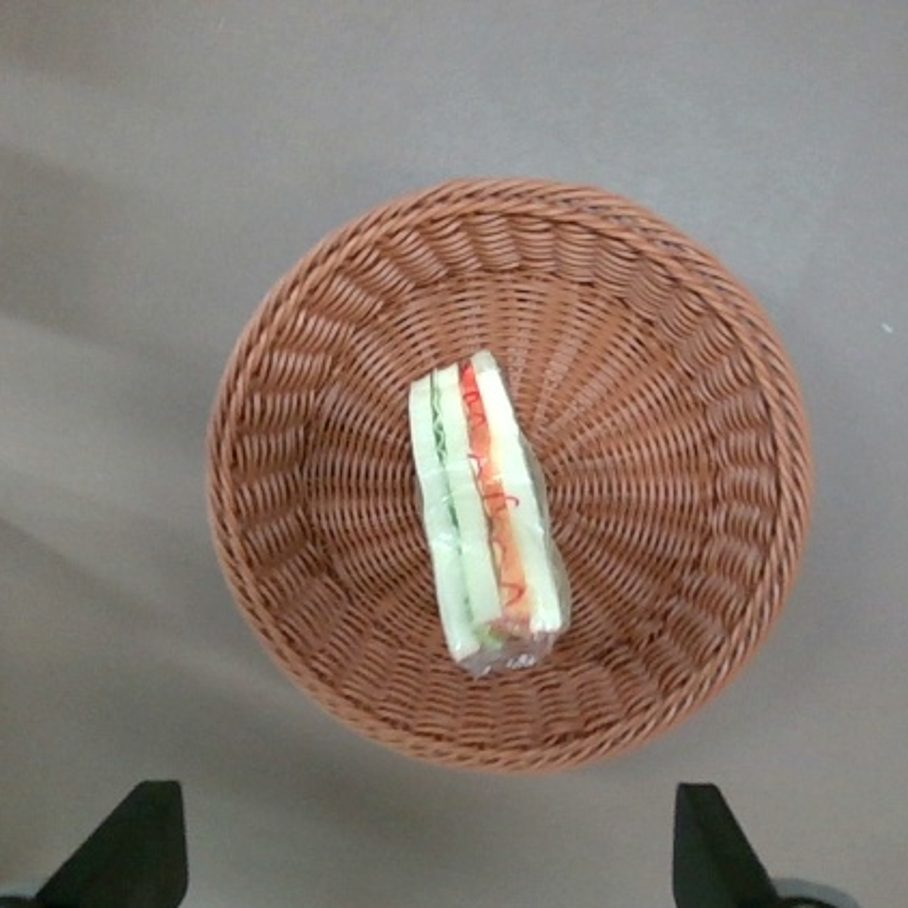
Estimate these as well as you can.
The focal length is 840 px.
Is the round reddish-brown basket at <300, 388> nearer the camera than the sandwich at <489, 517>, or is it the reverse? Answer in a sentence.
Comparing the round reddish-brown basket at <300, 388> and the sandwich at <489, 517>, the smaller distance from the camera belongs to the sandwich.
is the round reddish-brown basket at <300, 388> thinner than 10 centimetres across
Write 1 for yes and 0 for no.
0
